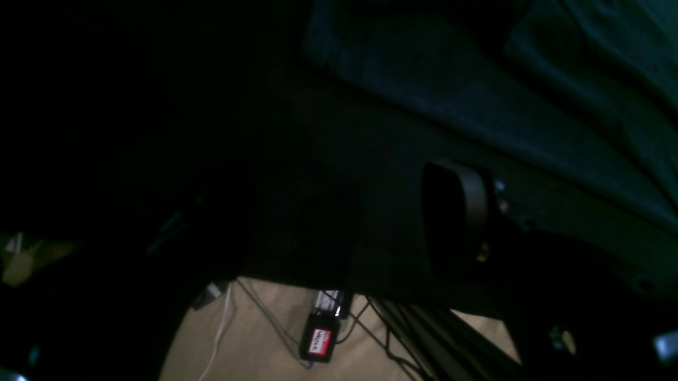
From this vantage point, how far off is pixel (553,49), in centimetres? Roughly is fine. ~18cm
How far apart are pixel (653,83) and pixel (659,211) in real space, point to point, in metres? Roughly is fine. ~0.10m
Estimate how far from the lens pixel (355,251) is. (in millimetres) ~163mm
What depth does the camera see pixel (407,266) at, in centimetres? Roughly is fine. ~17cm
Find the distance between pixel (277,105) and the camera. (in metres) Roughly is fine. ~0.15m
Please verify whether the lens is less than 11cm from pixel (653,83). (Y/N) N
